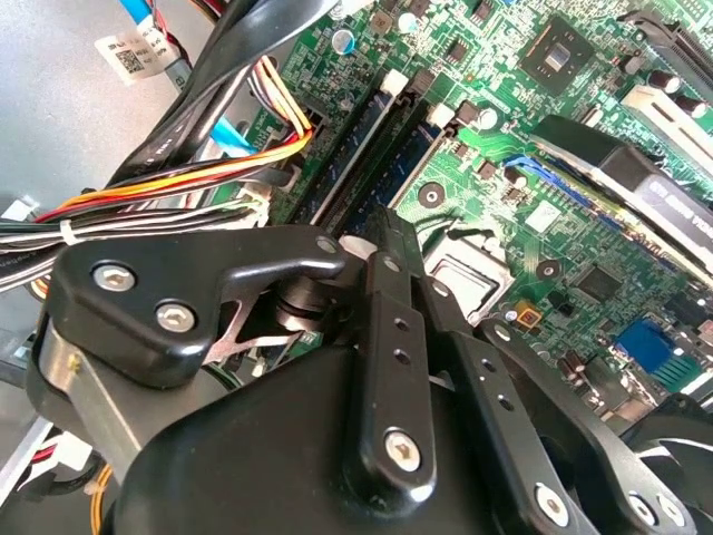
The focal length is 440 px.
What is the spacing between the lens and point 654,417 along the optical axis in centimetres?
19.9

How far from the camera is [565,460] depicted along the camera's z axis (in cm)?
9.7

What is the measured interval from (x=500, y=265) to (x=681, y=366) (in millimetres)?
107

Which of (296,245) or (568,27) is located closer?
(296,245)

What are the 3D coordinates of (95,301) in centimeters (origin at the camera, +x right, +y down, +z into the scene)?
(-4.2, 0.6, 7.0)

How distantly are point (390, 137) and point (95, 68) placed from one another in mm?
123

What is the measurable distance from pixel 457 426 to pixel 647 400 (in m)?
0.202

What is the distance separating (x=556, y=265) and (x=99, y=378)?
0.205 m

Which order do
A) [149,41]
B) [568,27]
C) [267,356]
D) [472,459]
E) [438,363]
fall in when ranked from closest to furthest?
[472,459]
[438,363]
[149,41]
[568,27]
[267,356]

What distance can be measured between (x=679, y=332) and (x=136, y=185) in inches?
10.17

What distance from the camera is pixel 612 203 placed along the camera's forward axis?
12.9 centimetres

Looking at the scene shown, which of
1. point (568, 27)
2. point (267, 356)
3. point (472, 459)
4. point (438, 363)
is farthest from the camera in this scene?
point (267, 356)

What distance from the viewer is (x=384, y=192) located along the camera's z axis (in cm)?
17.4

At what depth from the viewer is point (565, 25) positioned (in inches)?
6.44

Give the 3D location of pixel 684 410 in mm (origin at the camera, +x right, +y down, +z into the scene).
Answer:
(144, 64, 190)

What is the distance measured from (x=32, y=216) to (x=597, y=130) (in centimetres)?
23.5

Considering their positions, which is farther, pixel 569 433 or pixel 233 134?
pixel 233 134

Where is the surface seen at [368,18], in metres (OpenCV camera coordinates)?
(0.005, -0.088, 0.157)

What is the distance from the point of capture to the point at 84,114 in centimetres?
18.4

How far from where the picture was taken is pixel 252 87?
0.127 m

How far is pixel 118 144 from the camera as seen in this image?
19.0 centimetres

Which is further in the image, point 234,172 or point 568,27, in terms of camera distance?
point 568,27

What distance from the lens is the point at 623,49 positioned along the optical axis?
6.67 inches
